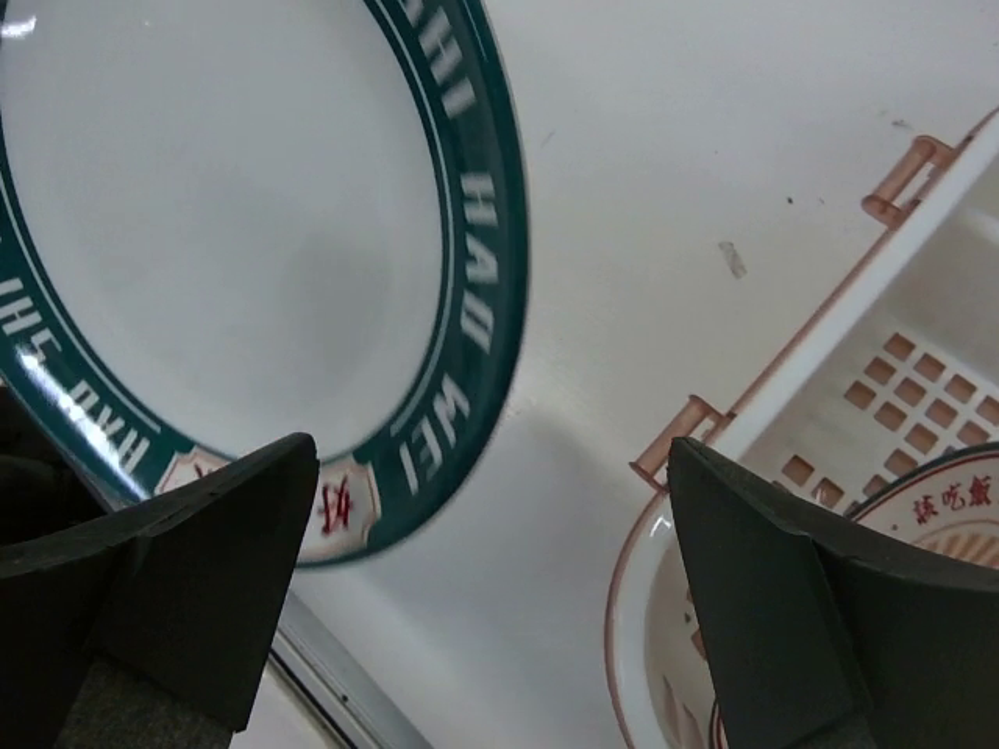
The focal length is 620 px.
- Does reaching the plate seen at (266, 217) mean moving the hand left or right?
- The plate seen at (266, 217)? left.
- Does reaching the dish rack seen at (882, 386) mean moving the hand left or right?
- The dish rack seen at (882, 386)? right.
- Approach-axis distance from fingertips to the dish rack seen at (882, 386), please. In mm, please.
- 168mm along the approach axis.
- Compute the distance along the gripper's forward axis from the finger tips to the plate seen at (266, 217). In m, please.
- Still 0.050m.
